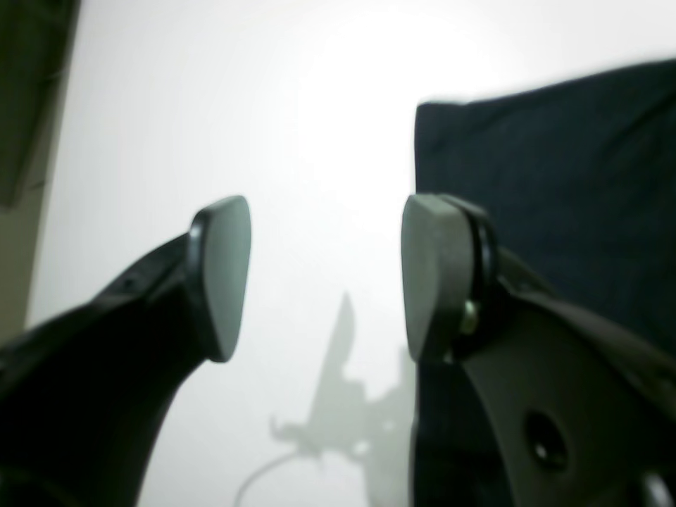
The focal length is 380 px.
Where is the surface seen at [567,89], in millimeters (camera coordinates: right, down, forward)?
(142, -102, 236)

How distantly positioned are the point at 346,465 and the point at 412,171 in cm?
20.6

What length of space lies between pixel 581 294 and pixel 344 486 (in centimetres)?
19.0

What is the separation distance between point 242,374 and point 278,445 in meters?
0.06

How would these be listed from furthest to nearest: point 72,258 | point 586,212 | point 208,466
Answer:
point 72,258
point 208,466
point 586,212

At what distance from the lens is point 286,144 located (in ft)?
1.07

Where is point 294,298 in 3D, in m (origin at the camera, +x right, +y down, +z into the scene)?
(-0.033, 0.035, 0.294)

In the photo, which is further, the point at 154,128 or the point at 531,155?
the point at 154,128

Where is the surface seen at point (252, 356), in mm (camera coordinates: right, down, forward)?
(-67, 81, 300)

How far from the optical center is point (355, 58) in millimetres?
312

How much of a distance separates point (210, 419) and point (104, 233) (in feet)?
0.77

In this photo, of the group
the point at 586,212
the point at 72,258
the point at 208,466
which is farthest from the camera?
the point at 72,258

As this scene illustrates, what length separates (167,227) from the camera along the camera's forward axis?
367 millimetres

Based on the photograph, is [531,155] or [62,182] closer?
[531,155]

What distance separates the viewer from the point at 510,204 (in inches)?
9.31

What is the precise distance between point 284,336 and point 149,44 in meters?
0.37

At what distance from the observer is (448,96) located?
0.27 m

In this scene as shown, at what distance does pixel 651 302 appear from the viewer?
7.87 inches

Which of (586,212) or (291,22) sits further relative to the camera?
(291,22)

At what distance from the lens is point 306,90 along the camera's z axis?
327 millimetres

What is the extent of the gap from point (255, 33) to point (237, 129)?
0.10 m

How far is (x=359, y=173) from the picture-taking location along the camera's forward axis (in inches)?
11.45

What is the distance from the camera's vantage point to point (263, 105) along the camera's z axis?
13.59 inches
